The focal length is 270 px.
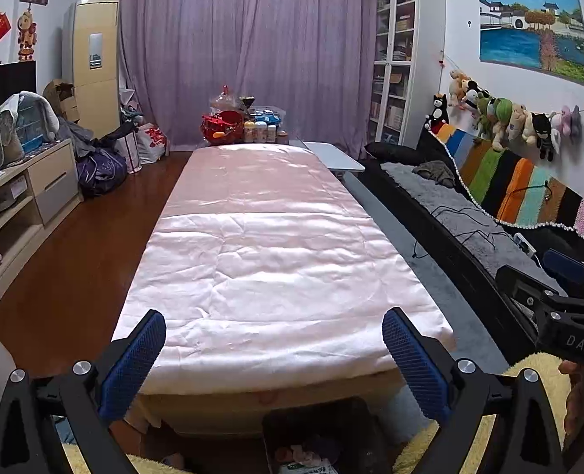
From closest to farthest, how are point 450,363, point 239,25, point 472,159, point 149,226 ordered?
point 450,363
point 149,226
point 472,159
point 239,25

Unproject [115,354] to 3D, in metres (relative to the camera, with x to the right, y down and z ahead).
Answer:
(-0.061, 0.042, 0.072)

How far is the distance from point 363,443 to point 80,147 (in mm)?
2180

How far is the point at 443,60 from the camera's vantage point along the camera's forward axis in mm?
1558

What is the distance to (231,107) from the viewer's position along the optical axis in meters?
1.294

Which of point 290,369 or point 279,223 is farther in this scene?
point 279,223

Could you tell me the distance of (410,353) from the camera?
0.089m

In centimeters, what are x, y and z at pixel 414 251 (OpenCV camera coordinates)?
(61.2, 7.0, 123.2)

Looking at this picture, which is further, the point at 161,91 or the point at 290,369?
the point at 161,91

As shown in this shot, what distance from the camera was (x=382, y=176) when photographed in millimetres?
1655

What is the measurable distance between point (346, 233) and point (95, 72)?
91.04 inches

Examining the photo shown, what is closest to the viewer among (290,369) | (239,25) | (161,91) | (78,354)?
(290,369)

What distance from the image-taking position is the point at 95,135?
1.606m

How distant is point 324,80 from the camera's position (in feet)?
7.355

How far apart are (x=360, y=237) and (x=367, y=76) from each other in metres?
2.376

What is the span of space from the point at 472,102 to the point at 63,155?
2686 millimetres

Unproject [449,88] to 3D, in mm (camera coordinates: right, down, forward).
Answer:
(1217, -1119, 1536)

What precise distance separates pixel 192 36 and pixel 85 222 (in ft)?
6.137

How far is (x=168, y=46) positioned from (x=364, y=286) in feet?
8.546

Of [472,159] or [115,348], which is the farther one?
[472,159]

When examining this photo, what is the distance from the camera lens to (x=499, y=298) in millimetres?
773

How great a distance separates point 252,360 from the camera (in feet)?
1.028

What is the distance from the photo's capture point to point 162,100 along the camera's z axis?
6.887 ft
